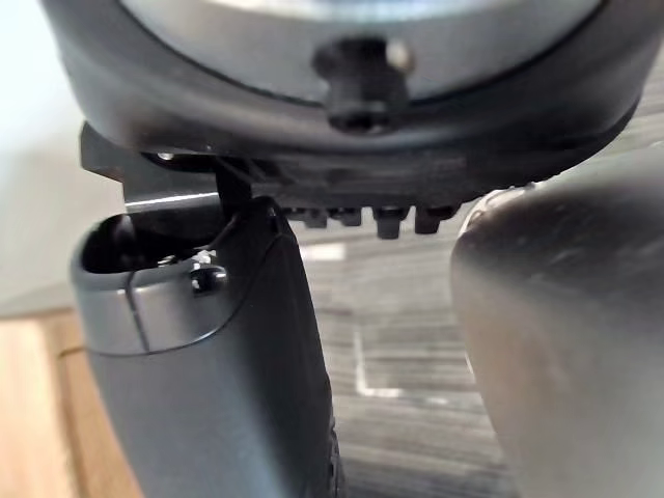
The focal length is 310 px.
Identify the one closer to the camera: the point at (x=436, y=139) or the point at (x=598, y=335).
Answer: The point at (x=436, y=139).
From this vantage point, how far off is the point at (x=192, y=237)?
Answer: Roughly 6.1 cm.
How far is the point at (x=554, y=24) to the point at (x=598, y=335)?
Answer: Roughly 7.3 cm.
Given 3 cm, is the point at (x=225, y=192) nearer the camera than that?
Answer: No.
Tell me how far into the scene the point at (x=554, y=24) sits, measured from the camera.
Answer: Roughly 3.8 cm.
